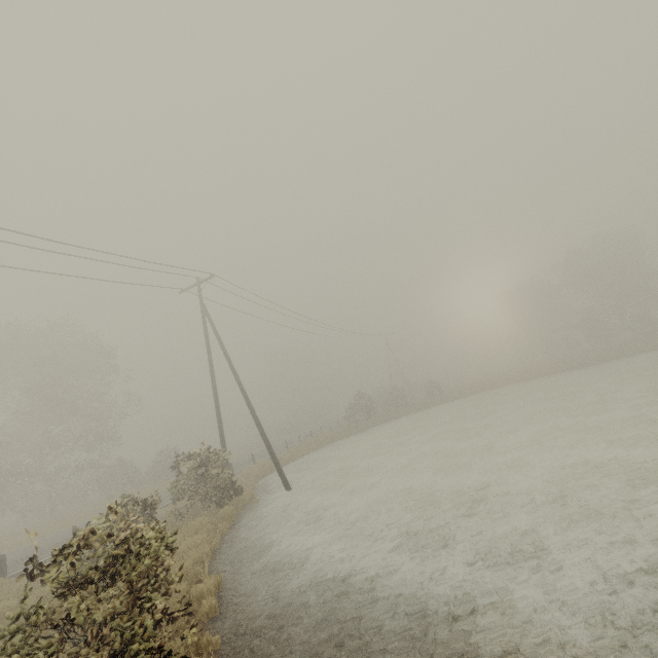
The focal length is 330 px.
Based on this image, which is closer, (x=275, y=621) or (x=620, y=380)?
(x=275, y=621)

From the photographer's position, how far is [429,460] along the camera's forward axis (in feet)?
48.2

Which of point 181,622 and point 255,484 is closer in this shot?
point 181,622

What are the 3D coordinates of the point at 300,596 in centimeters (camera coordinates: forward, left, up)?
(633, 54, -515)

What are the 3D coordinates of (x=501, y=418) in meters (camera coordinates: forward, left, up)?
(19.62, -10.27, -5.37)

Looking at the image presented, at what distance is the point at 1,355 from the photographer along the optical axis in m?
28.9

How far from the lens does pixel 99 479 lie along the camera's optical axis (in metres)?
30.1

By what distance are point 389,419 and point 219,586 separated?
95.6 feet

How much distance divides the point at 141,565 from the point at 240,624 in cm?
267

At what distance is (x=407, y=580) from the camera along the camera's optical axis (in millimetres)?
5957

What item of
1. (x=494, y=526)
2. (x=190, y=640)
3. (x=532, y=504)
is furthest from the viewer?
(x=532, y=504)

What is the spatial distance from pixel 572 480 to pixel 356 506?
20.5ft

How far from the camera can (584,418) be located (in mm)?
14500

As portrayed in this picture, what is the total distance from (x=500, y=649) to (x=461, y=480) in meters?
7.26

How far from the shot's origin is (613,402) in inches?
630

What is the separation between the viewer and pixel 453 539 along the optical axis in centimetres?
705

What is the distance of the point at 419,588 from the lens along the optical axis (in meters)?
5.62

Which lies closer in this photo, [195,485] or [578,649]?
[578,649]

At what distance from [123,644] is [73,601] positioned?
3.37ft

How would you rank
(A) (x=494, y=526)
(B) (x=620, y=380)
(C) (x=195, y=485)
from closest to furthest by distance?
(A) (x=494, y=526), (C) (x=195, y=485), (B) (x=620, y=380)

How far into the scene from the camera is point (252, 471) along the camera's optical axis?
21516mm

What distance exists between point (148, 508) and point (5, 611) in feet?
13.9
